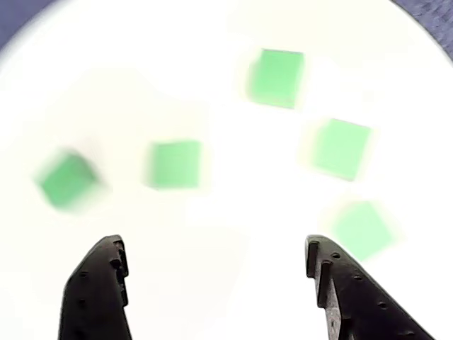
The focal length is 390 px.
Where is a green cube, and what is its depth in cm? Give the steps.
Location: (276, 74)
Opposite edges: (251, 73), (299, 81)
Apparent size = √((299 - 251)² + (81 - 73)²) = 49 px
True size ≈ 2.4 cm
Distance from the camera = focal length × true size / apparent size = 390 × 2.4 / 49 = 19.1 cm
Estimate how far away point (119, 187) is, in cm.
18.4
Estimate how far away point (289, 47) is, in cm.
18.7
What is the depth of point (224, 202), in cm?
18.1
